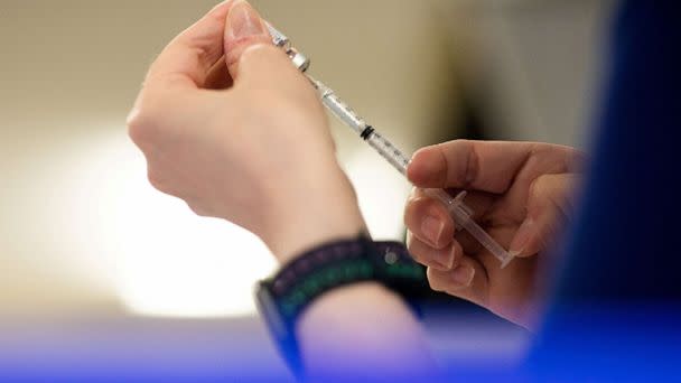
The surface at column 672, row 45 and the syringe at column 391, row 152 are 16 cm apart.
Between the surface at column 675, row 117 and the syringe at column 391, row 152, the object deeper in the scene is the syringe at column 391, row 152.
The surface at column 333, row 300 sits 39 cm from the camera.
The depth at the surface at column 559, row 195 is 52 cm.
The camera sees the surface at column 672, row 45 at a depth of 42 cm.
A string stretched from the surface at column 333, row 300 to the surface at column 675, row 117 would measure 14 cm.
